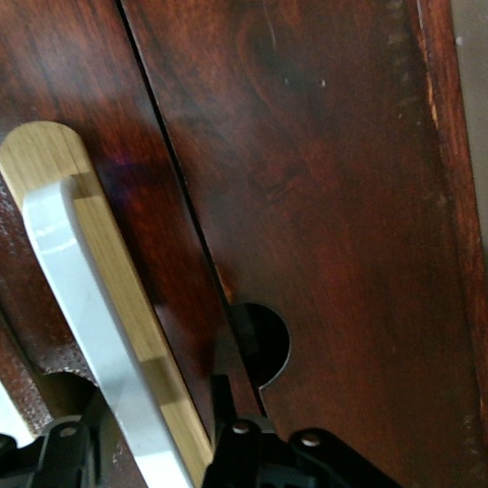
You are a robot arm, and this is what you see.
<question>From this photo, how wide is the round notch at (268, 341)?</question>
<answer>about 0.9 inches</answer>
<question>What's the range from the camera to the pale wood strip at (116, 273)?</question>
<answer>about 5.7 inches</answer>
